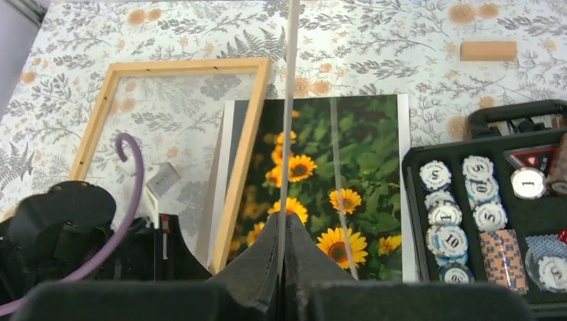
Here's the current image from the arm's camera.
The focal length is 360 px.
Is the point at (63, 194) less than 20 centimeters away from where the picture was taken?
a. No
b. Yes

a

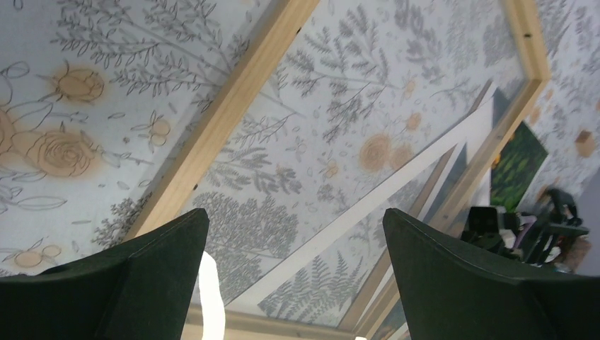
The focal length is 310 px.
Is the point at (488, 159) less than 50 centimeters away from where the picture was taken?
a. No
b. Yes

b

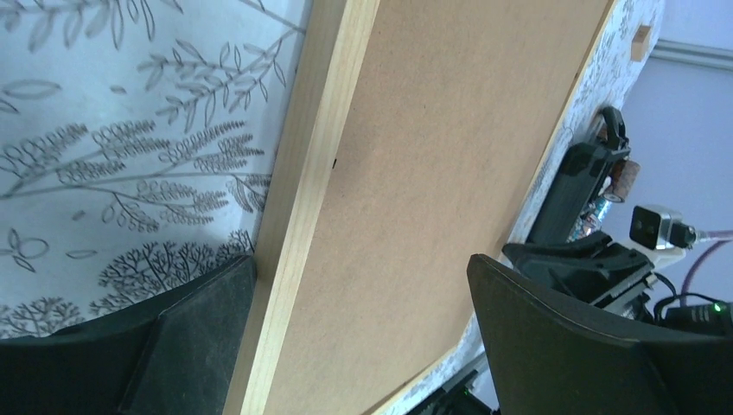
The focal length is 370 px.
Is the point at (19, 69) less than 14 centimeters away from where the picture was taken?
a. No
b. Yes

b

